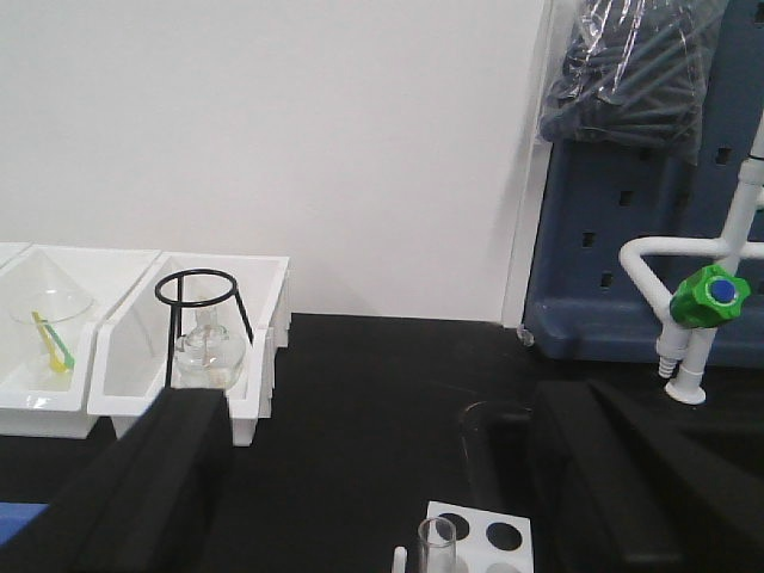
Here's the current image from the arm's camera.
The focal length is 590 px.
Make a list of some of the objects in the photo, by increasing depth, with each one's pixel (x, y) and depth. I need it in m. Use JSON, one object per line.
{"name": "white vial holder", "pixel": [487, 542], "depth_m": 0.382}
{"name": "glass beaker", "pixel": [436, 535], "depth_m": 0.383}
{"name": "green plastic knob", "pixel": [710, 297], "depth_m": 0.424}
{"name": "blue flat object", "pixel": [13, 516], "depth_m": 0.453}
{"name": "white pipe frame", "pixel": [676, 343], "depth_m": 0.479}
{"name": "white plastic bin", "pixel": [35, 400], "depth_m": 0.535}
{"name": "black ring stand", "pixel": [177, 306], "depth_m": 0.566}
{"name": "glass beaker", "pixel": [50, 322], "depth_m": 0.581}
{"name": "white plastic bin", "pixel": [129, 368], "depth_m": 0.586}
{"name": "clear plastic bag", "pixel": [634, 73], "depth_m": 0.604}
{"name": "glass flask", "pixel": [210, 355], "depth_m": 0.621}
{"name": "white plastic bin", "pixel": [7, 250], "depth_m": 0.718}
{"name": "dark blue panel", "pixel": [580, 305], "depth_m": 0.768}

